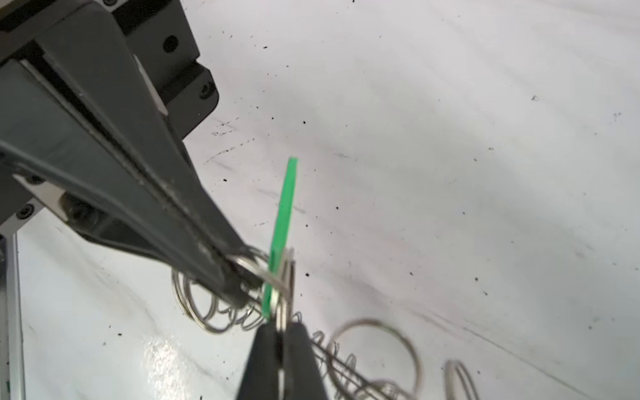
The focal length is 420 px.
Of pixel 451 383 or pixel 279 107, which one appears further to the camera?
pixel 279 107

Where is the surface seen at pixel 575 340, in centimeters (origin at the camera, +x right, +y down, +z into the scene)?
(13.7, 6.7, 26.5)

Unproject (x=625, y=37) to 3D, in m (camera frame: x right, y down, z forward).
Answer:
(0.230, -0.118, 0.329)

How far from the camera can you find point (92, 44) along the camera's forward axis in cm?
10.1

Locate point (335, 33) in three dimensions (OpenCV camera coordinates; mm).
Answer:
(14, -153, 392)

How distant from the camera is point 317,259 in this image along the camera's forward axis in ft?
1.017

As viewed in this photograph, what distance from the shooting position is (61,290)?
34.1 cm

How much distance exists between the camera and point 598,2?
34.7 cm

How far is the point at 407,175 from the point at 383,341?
107 mm

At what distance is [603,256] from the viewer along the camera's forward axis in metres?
0.278

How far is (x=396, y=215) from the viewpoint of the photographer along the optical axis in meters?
0.311

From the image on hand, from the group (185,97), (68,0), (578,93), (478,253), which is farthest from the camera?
(578,93)

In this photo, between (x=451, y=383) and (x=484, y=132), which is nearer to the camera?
(x=451, y=383)

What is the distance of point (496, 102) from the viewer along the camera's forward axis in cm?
33.0

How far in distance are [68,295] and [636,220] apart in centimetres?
39.7

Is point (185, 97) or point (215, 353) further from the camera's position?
point (215, 353)

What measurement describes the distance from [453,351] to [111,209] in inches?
8.98

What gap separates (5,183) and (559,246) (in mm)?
291

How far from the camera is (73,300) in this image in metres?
0.335

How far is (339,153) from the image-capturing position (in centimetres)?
34.0

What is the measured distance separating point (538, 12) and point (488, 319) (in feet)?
0.790

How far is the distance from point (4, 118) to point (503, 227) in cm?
28.0

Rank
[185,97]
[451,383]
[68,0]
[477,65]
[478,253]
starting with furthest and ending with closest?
[477,65]
[478,253]
[451,383]
[185,97]
[68,0]
